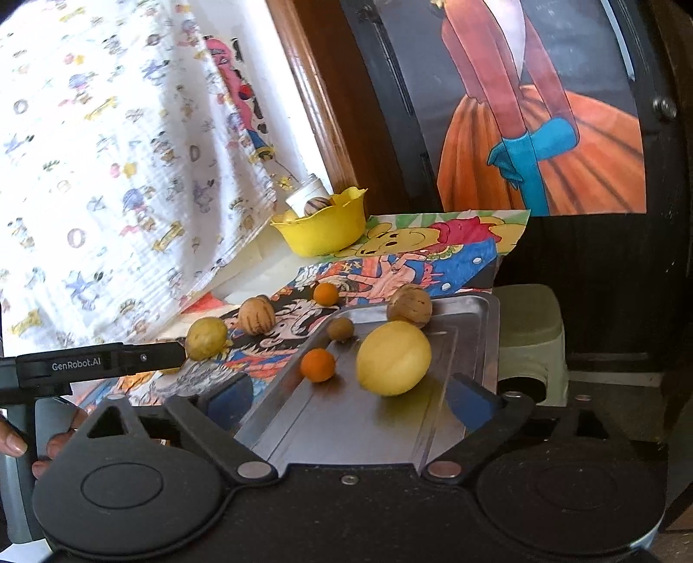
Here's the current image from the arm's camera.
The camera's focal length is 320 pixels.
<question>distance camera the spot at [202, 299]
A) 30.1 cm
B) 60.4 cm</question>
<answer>B) 60.4 cm</answer>
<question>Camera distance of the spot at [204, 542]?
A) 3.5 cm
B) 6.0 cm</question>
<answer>A) 3.5 cm</answer>
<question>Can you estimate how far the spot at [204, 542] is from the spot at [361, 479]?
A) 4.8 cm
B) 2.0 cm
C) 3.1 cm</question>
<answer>C) 3.1 cm</answer>
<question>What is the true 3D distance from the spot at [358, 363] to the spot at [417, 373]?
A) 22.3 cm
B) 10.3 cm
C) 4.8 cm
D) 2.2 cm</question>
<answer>C) 4.8 cm</answer>
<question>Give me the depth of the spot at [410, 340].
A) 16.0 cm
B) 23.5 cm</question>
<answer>B) 23.5 cm</answer>
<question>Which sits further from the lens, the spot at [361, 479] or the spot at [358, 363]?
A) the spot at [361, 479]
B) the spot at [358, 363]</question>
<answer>B) the spot at [358, 363]</answer>
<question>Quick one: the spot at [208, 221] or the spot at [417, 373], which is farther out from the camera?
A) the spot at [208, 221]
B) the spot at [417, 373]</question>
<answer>A) the spot at [208, 221]</answer>
